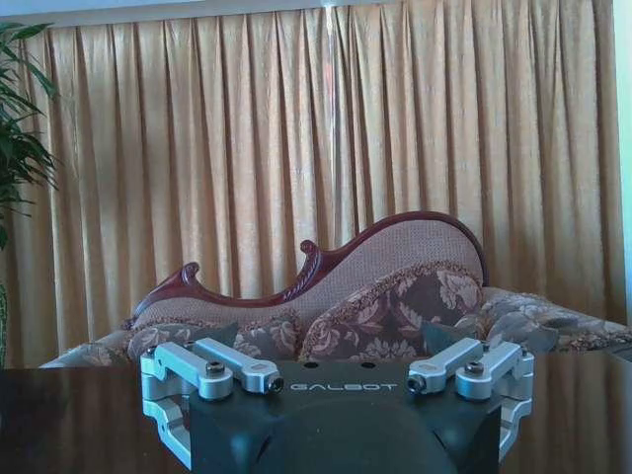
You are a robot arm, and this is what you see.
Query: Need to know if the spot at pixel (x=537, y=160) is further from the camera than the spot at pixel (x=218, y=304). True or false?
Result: True
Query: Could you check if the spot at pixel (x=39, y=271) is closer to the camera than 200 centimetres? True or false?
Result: False
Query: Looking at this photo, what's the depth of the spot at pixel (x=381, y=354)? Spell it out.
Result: One hundred forty-five centimetres
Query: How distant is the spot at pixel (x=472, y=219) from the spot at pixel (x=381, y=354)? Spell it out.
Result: One hundred twenty-five centimetres
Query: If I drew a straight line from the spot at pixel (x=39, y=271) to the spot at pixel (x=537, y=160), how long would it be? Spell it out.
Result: Three hundred fifteen centimetres
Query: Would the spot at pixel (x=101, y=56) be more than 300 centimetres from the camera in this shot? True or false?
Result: False
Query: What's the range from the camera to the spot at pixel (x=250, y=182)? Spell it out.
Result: Two hundred thirty-five centimetres
